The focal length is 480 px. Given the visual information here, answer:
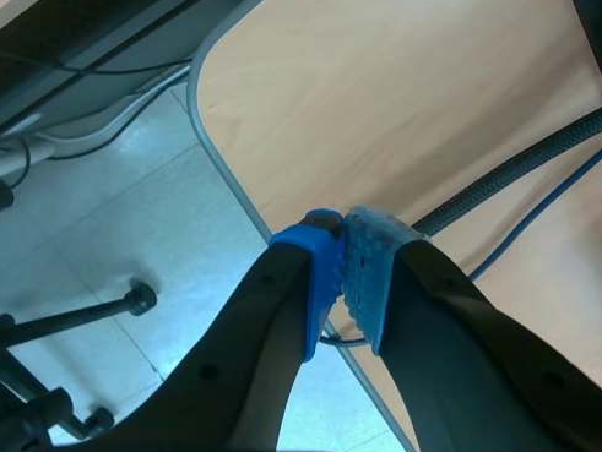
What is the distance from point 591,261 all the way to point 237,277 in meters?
0.866

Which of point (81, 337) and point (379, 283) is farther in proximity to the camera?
point (81, 337)

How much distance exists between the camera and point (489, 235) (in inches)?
13.39

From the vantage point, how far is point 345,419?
1194 millimetres

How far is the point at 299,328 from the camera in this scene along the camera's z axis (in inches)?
4.08

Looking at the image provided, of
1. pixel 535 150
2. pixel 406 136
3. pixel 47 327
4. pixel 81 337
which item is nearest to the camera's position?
pixel 535 150

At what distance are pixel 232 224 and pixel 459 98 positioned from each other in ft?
2.715

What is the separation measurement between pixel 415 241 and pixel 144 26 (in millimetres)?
485

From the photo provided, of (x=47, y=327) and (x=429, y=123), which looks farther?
(x=47, y=327)

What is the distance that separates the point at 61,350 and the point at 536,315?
1163 millimetres

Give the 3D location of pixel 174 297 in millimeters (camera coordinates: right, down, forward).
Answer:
(-299, 169, 1148)

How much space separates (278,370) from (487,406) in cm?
3.5

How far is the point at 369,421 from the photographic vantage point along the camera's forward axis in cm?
119.6

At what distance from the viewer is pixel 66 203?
3.534ft

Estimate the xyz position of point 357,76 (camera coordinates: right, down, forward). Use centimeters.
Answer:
(3.6, -9.5, 30.3)

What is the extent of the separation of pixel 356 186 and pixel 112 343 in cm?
104.8

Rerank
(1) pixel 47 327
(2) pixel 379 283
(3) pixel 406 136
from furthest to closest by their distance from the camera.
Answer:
(1) pixel 47 327
(3) pixel 406 136
(2) pixel 379 283

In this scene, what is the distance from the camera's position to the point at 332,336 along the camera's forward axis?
365 millimetres

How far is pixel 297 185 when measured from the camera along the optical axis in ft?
1.070

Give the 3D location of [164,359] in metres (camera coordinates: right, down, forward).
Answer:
(-0.339, 0.333, 1.206)

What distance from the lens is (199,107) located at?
0.308 m

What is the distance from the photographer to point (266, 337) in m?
0.078

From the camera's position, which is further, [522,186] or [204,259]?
[204,259]
